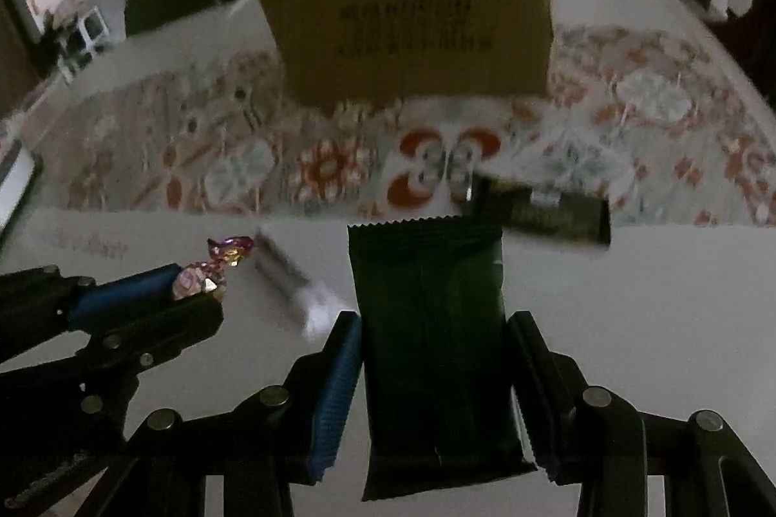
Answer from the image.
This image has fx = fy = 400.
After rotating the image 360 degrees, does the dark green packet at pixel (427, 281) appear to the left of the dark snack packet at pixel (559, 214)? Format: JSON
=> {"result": "yes"}
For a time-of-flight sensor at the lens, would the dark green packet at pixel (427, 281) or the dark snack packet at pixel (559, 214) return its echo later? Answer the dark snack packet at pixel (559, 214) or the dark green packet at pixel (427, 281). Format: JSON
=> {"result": "the dark snack packet"}
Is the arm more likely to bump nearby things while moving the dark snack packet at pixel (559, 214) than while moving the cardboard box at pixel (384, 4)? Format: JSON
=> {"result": "no"}
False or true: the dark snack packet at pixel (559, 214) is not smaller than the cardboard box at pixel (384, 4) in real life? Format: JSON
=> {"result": "false"}
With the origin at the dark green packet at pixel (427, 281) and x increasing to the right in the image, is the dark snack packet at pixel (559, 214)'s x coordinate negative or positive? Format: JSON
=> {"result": "positive"}
